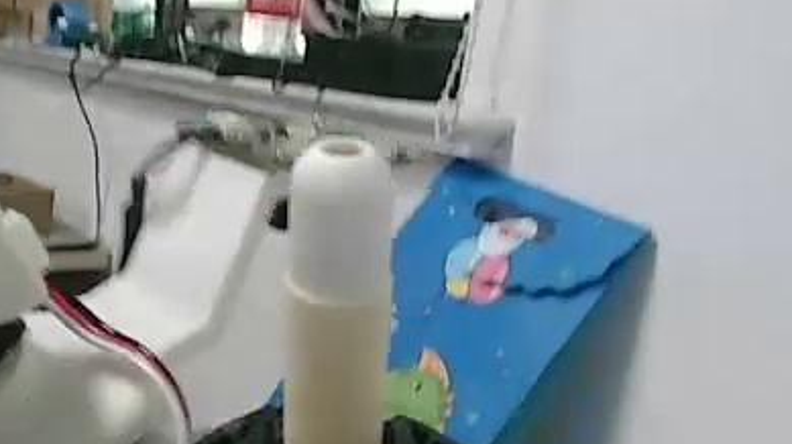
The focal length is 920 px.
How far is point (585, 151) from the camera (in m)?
0.60
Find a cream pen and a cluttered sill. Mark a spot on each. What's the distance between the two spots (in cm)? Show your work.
Cream pen: pixel (336, 316), depth ≈ 11.1 cm
Cluttered sill: pixel (161, 92), depth ≈ 109.8 cm
Difference across the image ≈ 33.9 cm
Depth difference = 109.8 - 11.1 = 98.7 cm
Distance = √(difference across the image² + depth difference²) = √(33.9² + 98.7²) = 104.4 cm
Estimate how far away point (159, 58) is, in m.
1.15
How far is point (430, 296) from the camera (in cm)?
62.0
